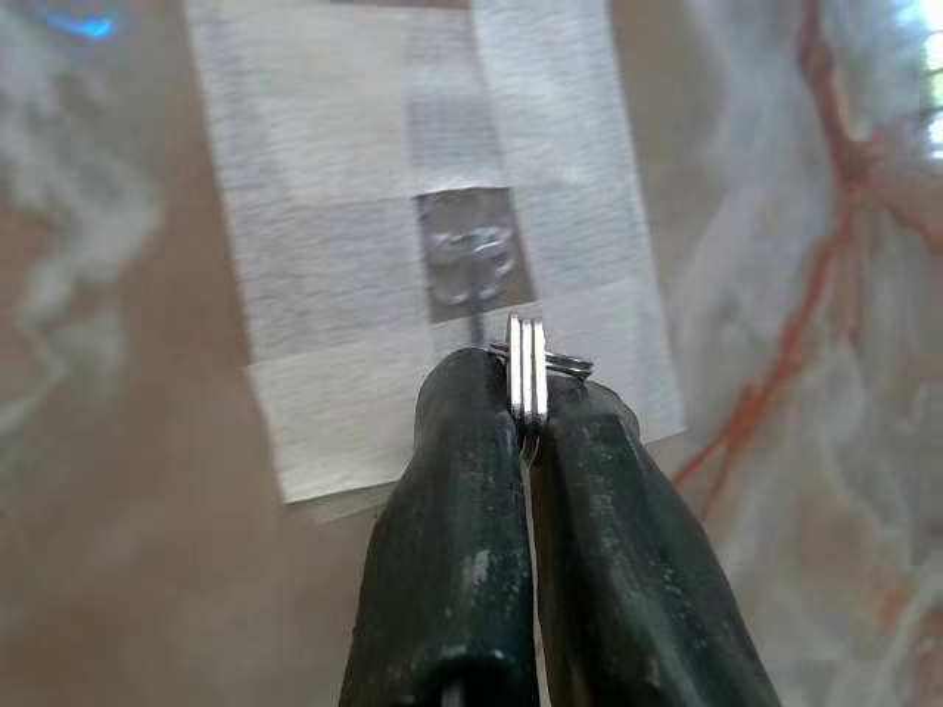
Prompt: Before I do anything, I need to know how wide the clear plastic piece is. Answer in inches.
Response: 0.5 in

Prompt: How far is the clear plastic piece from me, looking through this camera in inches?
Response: 5.0 in

